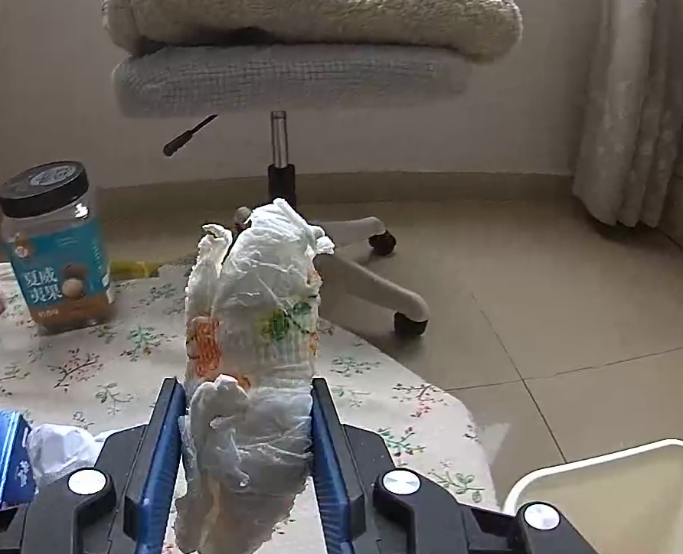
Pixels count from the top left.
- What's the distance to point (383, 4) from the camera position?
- Approximately 48.9 centimeters.
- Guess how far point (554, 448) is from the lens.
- That's 66.4 centimeters.
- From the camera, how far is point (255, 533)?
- It's 10.0 centimeters away.
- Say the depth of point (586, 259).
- About 117.1 centimeters from the camera.
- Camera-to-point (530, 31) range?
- Depth: 121.9 centimeters.
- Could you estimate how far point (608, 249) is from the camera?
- Roughly 122.9 centimeters.
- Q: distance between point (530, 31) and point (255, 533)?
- Somewhere around 150.5 centimeters.
